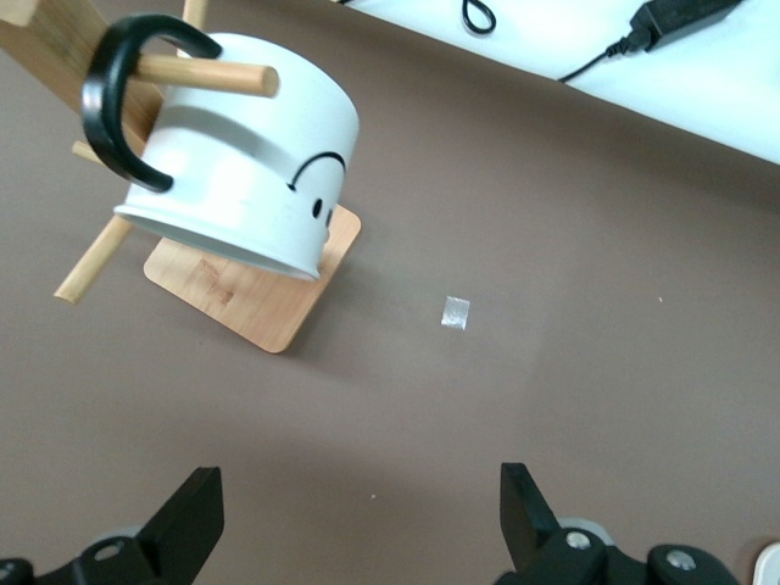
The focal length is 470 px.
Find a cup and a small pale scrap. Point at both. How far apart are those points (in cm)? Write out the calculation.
Cup: pixel (237, 177), depth ≈ 18.8 cm
Small pale scrap: pixel (456, 307), depth ≈ 47.5 cm
Offset across the image ≈ 13.8 cm
Depth offset = 47.5 - 18.8 = 28.7 cm
Total distance = √(offset across the image² + depth offset²) = √(13.8² + 28.7²) = 31.8 cm
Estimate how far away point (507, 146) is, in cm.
50.2
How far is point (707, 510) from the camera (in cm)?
45.9
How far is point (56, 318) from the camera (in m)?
0.453
